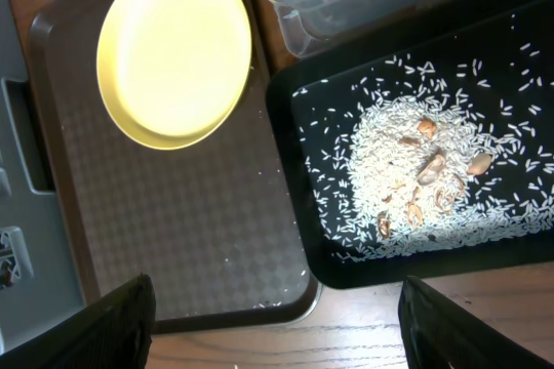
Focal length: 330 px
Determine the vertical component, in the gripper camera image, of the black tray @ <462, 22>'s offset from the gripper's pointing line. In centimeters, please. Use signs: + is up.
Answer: +7.9
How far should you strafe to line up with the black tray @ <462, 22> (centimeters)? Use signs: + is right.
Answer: +14.4
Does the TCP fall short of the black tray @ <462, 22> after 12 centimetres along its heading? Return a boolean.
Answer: True
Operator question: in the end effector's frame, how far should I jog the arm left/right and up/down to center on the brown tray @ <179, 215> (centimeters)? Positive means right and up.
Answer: (-10.3, -11.1)
